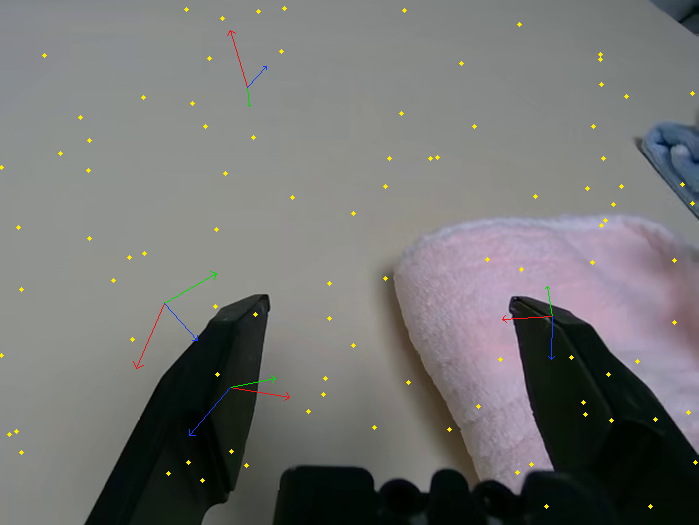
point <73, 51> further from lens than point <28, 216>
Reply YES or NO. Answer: YES.
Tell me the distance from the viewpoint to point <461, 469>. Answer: Looks like 194 mm.
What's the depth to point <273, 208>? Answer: Somewhere near 264 mm.
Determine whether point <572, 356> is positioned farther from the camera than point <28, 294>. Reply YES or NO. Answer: NO.
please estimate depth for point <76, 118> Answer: It's 273 mm away.
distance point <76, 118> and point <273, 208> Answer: It's about 142 mm.
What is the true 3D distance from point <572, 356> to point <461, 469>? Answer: approx 133 mm
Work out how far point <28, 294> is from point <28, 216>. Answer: About 51 mm, straight-line.
